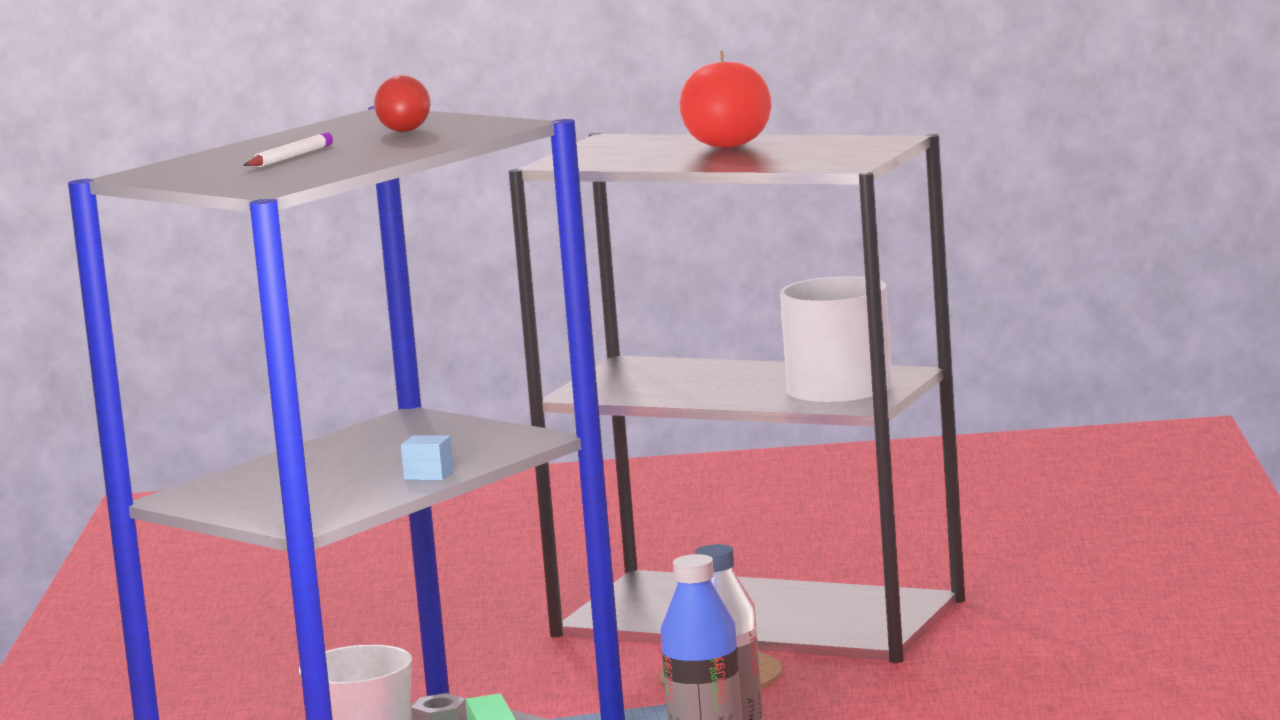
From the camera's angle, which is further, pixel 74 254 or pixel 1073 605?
pixel 74 254

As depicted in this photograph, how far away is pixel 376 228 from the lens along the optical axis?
528.3 cm

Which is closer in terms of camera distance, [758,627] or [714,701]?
[714,701]

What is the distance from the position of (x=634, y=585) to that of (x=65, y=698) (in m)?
0.517

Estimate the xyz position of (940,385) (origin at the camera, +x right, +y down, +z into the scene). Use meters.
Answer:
(0.259, 0.022, 2.833)

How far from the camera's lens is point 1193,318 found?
5.703 meters

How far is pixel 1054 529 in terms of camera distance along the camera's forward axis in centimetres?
306.1

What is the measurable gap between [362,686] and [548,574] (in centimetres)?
41.2

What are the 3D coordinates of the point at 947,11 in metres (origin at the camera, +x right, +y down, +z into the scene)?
(0.510, -0.578, 5.461)

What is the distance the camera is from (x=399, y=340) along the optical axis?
8.688ft

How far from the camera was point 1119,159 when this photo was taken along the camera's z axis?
5601 mm

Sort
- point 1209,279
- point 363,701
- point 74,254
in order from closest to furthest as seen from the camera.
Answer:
point 363,701
point 74,254
point 1209,279

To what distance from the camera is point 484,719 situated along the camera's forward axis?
8.402ft

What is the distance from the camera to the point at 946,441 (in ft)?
9.329

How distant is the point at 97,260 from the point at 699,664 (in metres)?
0.539

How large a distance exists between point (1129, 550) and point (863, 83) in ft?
8.353

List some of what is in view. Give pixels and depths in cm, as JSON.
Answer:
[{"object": "pen", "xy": [290, 150], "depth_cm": 241.5}, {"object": "bottle", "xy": [699, 647], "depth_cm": 247.1}]

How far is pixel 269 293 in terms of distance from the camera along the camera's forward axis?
2271mm
